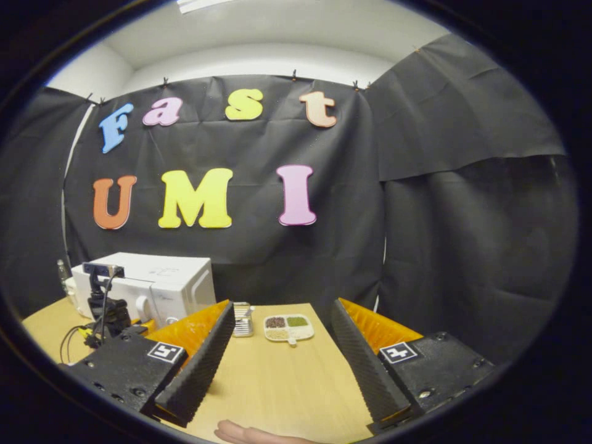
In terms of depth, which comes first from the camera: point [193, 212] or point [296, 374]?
point [296, 374]

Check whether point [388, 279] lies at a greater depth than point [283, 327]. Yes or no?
yes

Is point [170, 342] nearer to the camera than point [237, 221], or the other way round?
point [170, 342]

